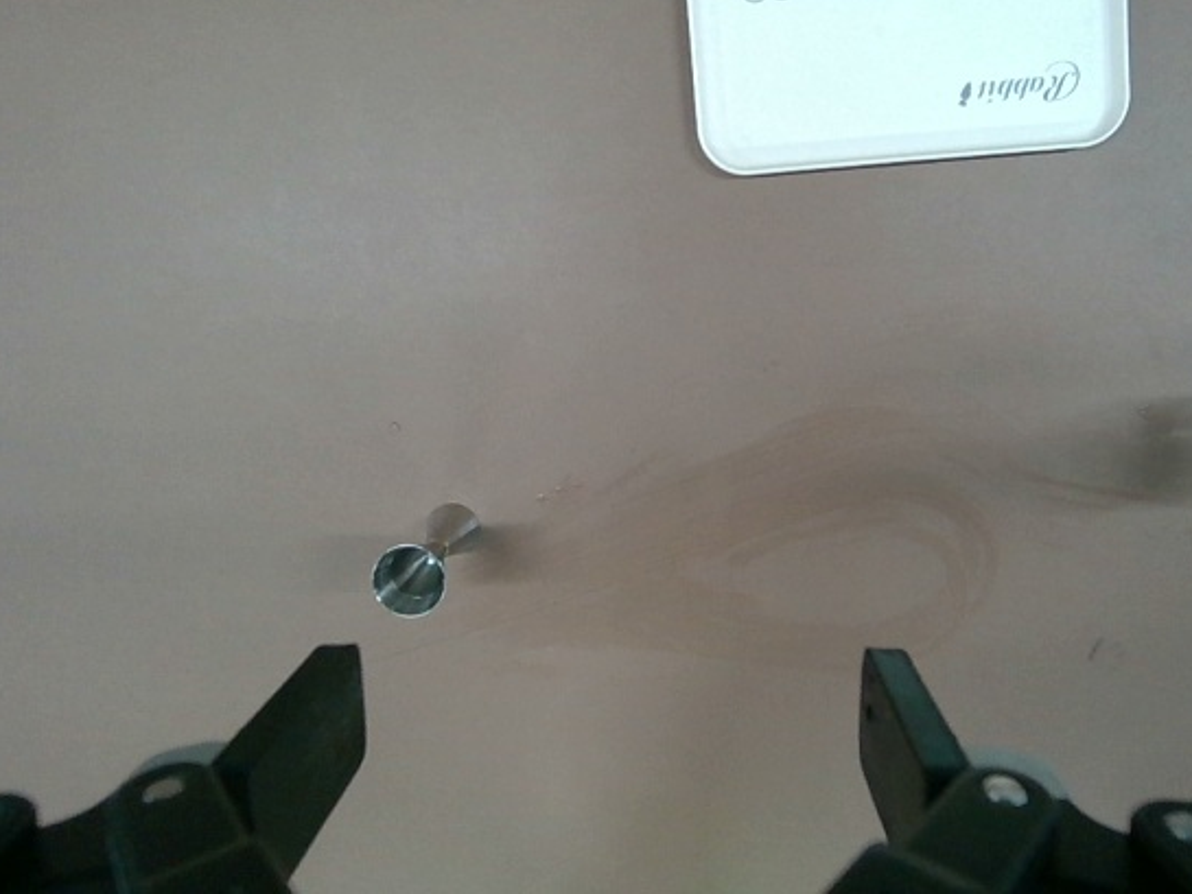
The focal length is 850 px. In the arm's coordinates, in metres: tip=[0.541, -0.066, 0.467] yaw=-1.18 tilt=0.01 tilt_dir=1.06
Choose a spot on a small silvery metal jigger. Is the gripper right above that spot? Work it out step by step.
Small silvery metal jigger: pixel (407, 578)
Spot straight below the gripper: (658, 413)
Error right in the image ≈ -0.164 m
Error up in the image ≈ -0.094 m
Image right, in the arm's axes = (cos(yaw), sin(yaw)) = (cos(-1.18), sin(-1.18)) = (0.381, -0.925)
Image up, in the arm's axes = (-sin(yaw), cos(yaw)) = (0.925, 0.381)
Move = error right · image right + error up · image up = -0.164 · (0.381, -0.925) + (-0.094) · (0.925, 0.381) = (-0.149, 0.116) m
Goal = tip + move = (0.541, -0.066) + (-0.149, 0.116) = (0.392, 0.050) m
Distance to move = √((-0.149)² + 0.116²) = 0.189 m
Lined up (within 0.02 m)? 0.189 ≥ 0.02, so no
